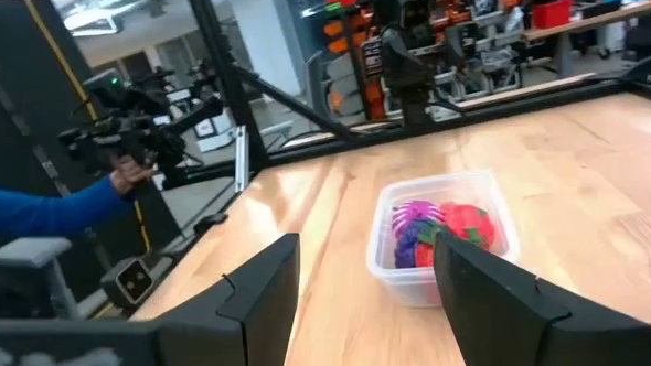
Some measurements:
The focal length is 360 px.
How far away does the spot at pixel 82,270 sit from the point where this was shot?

217.9 cm

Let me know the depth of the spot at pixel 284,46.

529.9 cm

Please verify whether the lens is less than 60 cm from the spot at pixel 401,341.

yes

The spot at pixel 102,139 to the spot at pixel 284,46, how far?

503.0 cm

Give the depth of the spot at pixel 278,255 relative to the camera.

8.7 cm

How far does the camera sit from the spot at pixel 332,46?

270.8 cm

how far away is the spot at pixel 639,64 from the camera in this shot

59.2 cm

